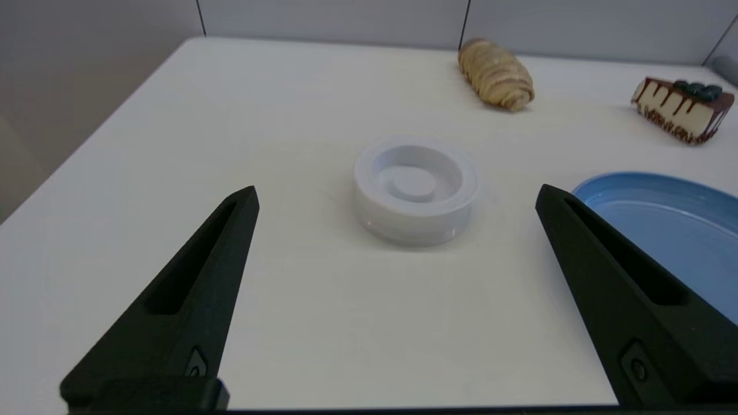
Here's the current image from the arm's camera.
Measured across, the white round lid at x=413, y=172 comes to 0.095 m.
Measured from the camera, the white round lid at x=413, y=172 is 0.333 m away.
